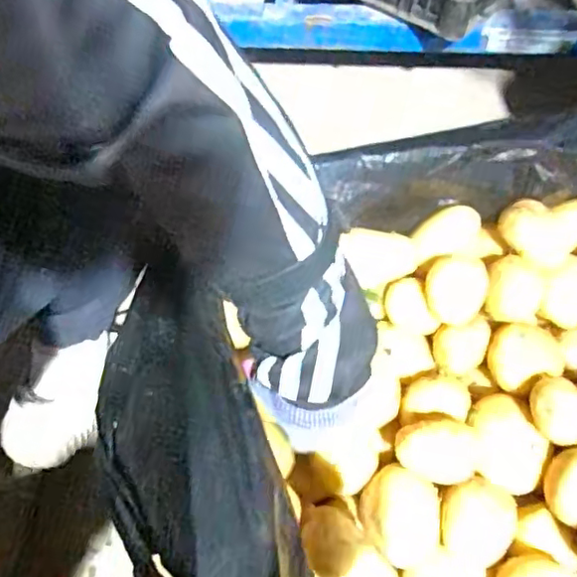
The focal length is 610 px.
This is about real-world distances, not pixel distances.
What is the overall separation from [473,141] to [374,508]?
0.32 m

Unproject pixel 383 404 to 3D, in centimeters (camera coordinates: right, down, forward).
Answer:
(8.8, 10.6, 58.0)

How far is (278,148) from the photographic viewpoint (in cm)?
27.1

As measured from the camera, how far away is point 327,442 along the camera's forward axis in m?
0.59

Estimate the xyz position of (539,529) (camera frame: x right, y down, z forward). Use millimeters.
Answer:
(195, 186, 496)

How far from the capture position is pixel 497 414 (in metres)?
0.53

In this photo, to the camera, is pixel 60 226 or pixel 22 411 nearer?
pixel 60 226

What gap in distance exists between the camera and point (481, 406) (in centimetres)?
54.0

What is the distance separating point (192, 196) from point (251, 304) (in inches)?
3.44

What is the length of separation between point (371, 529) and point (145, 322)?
25.0 centimetres

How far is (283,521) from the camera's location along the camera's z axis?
37.4 centimetres

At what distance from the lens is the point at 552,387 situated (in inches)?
19.92

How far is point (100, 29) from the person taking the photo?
191 millimetres

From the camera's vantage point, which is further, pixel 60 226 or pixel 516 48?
pixel 516 48

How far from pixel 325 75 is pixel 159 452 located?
850 mm

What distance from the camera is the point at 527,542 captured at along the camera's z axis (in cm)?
49.4

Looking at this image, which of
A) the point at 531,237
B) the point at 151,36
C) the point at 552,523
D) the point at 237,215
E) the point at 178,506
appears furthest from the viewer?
the point at 531,237

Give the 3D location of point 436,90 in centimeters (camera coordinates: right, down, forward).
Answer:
(26.3, -35.9, 108.1)

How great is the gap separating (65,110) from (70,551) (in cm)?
53.2

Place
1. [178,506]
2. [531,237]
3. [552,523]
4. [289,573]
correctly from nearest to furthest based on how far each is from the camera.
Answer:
[289,573] → [178,506] → [552,523] → [531,237]

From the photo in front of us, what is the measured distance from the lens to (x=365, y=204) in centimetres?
54.4

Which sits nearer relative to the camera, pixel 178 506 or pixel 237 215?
pixel 237 215
